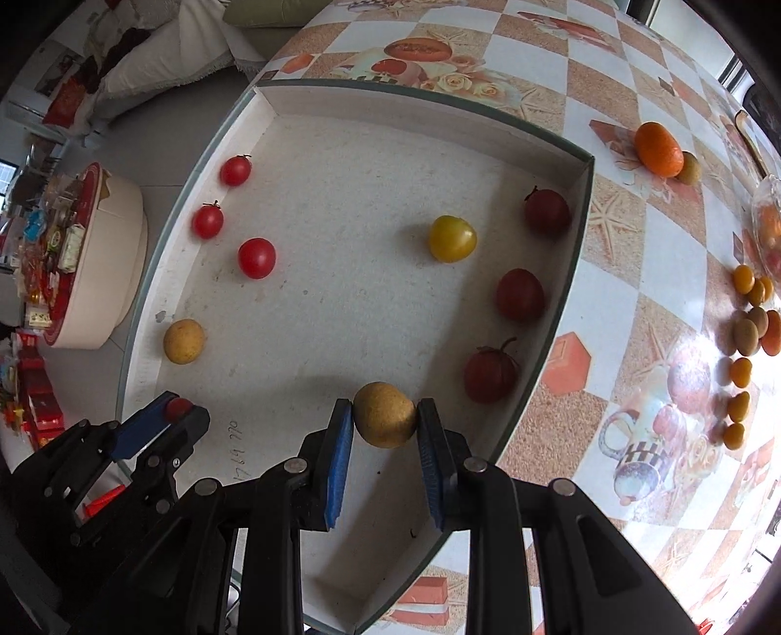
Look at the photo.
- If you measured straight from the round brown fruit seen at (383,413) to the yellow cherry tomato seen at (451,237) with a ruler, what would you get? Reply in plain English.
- Approximately 78 millimeters.
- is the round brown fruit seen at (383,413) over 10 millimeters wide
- Yes.
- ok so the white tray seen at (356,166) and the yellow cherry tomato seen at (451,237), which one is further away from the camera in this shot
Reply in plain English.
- I'd go with the white tray.
